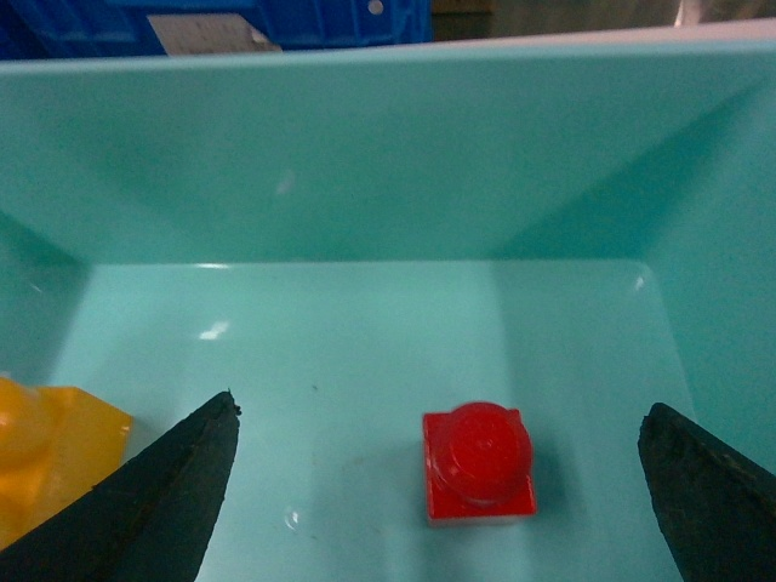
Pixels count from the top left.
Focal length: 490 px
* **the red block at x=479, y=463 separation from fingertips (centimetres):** 3.0
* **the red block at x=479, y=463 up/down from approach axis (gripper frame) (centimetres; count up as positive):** -2.6
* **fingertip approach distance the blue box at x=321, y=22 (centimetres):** 32.3
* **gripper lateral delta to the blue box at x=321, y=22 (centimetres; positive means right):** -6.7
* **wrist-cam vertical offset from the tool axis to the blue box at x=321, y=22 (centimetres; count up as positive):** 7.1
